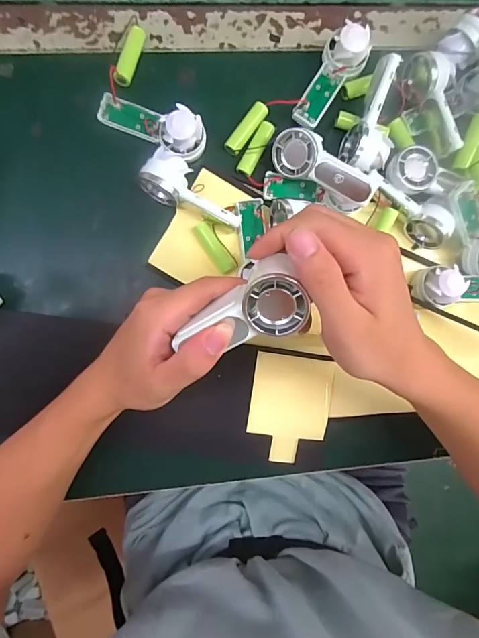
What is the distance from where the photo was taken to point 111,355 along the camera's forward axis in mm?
276

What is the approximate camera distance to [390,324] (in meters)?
0.229

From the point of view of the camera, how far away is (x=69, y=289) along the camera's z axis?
351 mm

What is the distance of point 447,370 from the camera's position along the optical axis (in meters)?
0.263

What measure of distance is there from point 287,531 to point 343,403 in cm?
16.6

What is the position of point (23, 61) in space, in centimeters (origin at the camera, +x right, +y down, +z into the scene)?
(-19.0, -22.7, 34.5)

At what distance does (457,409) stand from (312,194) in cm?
21.6

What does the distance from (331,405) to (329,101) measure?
0.283 meters

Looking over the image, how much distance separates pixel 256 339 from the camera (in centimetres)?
36.9

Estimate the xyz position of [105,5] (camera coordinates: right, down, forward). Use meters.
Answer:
(-0.121, -0.283, 0.354)

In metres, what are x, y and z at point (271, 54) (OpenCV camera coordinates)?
(0.030, -0.247, 0.367)

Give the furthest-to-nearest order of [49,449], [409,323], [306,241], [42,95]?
[42,95] → [49,449] → [409,323] → [306,241]

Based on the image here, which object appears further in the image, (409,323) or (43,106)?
(43,106)

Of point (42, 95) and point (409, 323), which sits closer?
point (409, 323)

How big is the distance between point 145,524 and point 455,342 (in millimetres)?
410

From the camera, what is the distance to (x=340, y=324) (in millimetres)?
217

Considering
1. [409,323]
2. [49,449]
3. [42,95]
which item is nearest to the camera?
[409,323]

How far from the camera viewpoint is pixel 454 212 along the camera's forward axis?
13.62 inches

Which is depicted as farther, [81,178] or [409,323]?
[81,178]

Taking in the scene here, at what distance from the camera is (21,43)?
13.56 inches

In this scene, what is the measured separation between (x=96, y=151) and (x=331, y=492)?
44.5cm

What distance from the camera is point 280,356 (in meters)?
0.370

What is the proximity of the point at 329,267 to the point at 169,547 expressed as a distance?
0.383m
